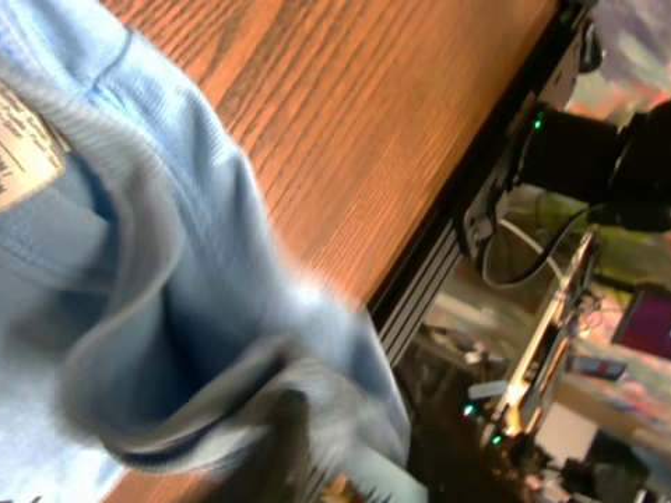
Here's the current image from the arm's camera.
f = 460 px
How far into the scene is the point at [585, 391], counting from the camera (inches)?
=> 88.7 in
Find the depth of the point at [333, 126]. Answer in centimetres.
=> 21.5 cm
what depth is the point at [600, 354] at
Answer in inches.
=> 75.0 in
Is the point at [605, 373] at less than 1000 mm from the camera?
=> nope
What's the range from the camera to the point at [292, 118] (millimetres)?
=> 193 mm
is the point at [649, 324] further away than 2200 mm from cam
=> nope
